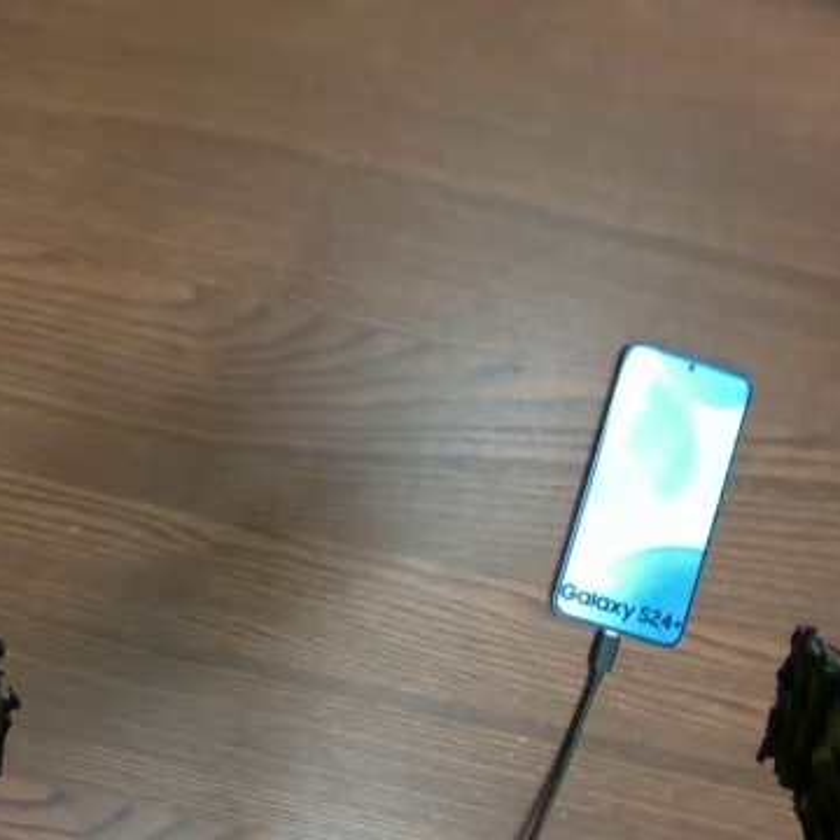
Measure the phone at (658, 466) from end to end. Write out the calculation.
Real size ≈ 15.8 cm
Endpoints: (612, 631), (690, 357)
Size in pixels = sqrt((690 - 612)^2 + (631 - 357)^2) = 285 px
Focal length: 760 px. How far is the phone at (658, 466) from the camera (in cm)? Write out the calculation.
Distance = focal length * real size / size in pixels = 760 * 15.8 / 285 = 42.1 cm
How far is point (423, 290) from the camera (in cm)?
42.7
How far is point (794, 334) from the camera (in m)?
0.435
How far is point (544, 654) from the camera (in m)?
0.423
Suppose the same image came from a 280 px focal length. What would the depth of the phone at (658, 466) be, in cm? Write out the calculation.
Distance = focal length * real size / size in pixels = 280 * 15.8 / 285 = 15.5 cm
